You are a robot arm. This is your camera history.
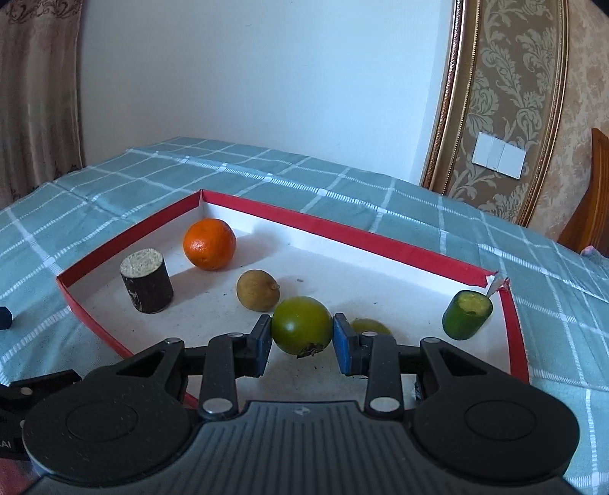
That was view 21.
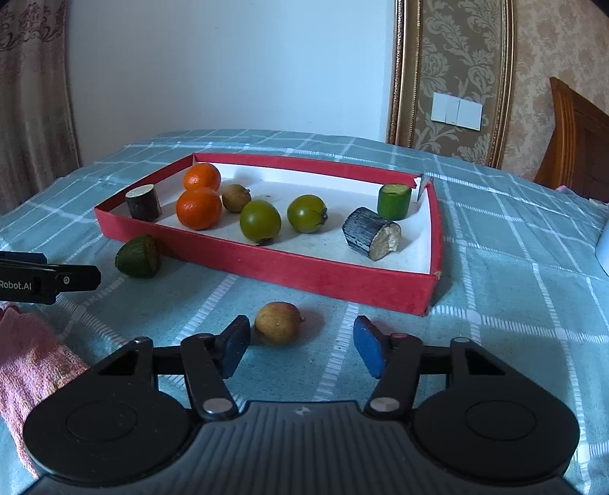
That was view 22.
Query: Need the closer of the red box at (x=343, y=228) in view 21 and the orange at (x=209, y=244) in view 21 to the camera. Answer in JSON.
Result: {"value": "orange"}
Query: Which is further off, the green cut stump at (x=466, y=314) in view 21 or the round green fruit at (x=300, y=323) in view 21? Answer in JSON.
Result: {"value": "green cut stump"}
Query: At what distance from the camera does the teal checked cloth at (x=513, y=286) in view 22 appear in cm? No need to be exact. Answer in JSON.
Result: {"value_cm": 20}
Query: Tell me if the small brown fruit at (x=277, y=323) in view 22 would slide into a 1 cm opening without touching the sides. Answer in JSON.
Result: {"value": false}
